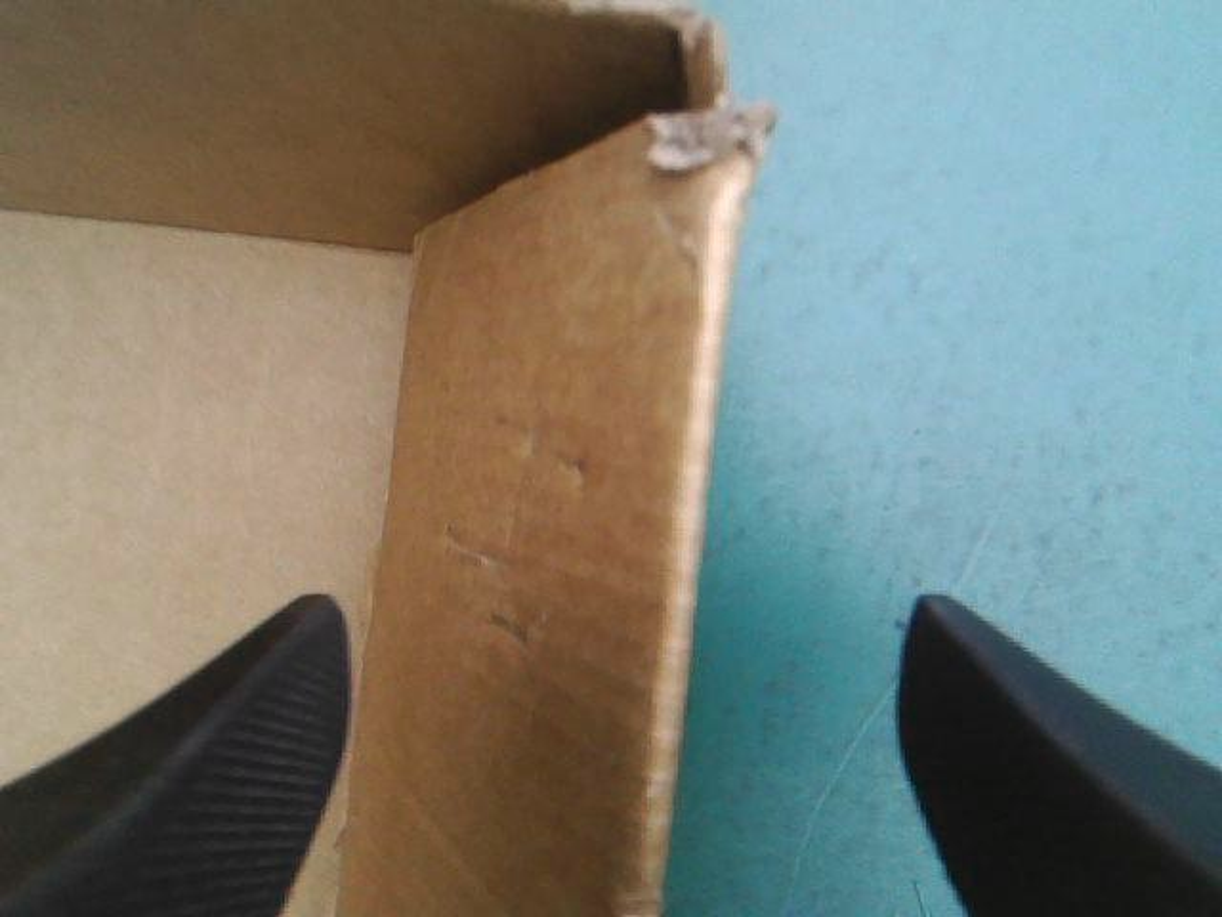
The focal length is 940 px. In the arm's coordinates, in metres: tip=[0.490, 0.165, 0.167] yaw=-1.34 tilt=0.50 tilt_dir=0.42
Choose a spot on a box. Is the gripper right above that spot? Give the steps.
Box: pixel (367, 272)
Where the gripper would land: (652, 615)
Error right in the picture ≈ -0.066 m
Error up in the picture ≈ 0.075 m
Picture right, in the arm's axes = (cos(yaw), sin(yaw)) = (cos(-1.34), sin(-1.34)) = (0.229, -0.973)
Picture up, in the arm's axes = (-sin(yaw), cos(yaw)) = (0.973, 0.229)
Move = error right * picture right + error up * picture up = -0.066 * (0.229, -0.973) + 0.075 * (0.973, 0.229) = (0.058, 0.081) m
New position = tip + move = (0.490, 0.165) + (0.058, 0.081) = (0.548, 0.246) m
Length of the move = sqrt(0.058^2 + 0.081^2) = 0.100 m
Lined up (within 0.02 m)? 0.100 >= 0.02, so no
